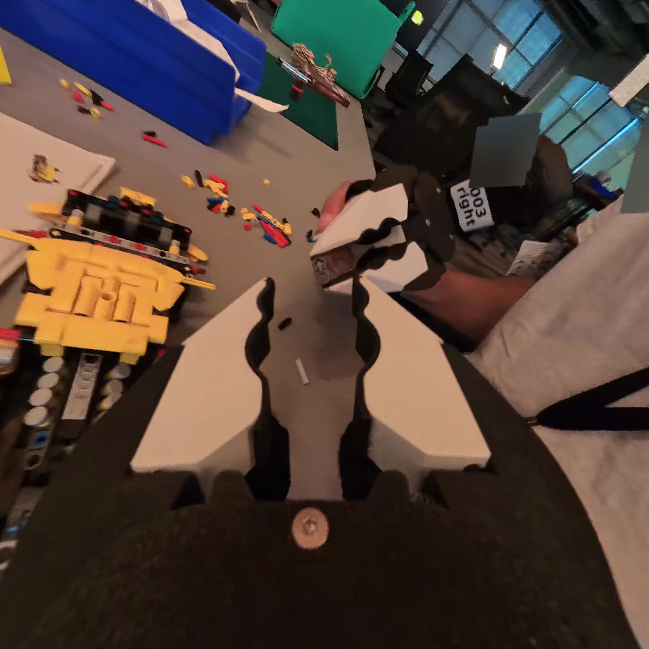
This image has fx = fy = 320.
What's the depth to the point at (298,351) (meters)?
0.287 meters
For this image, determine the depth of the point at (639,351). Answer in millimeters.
244 millimeters
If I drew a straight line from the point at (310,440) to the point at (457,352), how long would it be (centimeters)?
17.8 centimeters
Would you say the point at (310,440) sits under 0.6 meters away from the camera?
Yep
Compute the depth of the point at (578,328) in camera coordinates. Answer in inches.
11.2 inches
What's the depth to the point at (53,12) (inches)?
11.9 inches
